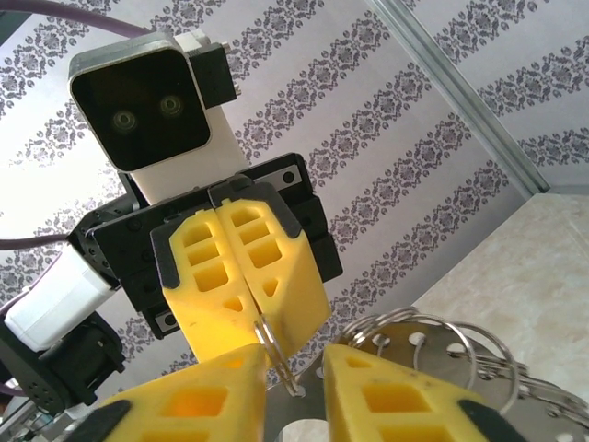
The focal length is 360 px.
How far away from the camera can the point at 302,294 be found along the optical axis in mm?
116

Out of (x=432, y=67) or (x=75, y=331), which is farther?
(x=432, y=67)

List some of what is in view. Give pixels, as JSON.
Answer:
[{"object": "wire", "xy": [267, 339]}]

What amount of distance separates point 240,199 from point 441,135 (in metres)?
0.722

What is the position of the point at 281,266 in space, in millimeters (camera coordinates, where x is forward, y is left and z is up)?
(116, 4, -13)

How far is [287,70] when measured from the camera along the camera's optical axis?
737 mm

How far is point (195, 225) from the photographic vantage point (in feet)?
0.459

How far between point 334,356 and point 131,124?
0.374 feet

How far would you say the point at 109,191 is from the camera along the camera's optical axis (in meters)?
0.748

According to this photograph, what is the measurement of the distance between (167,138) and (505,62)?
0.656m

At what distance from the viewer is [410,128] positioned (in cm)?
76.0

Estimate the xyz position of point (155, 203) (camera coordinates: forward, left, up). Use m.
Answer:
(0.164, 0.063, 0.010)

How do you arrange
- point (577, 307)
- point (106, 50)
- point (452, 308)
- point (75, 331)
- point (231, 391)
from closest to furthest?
point (231, 391)
point (106, 50)
point (75, 331)
point (577, 307)
point (452, 308)

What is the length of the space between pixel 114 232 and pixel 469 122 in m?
0.782

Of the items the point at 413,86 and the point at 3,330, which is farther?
the point at 413,86

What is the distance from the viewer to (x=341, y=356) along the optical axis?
0.081 meters

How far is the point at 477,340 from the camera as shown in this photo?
52.4 centimetres

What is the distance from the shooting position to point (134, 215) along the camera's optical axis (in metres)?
0.155
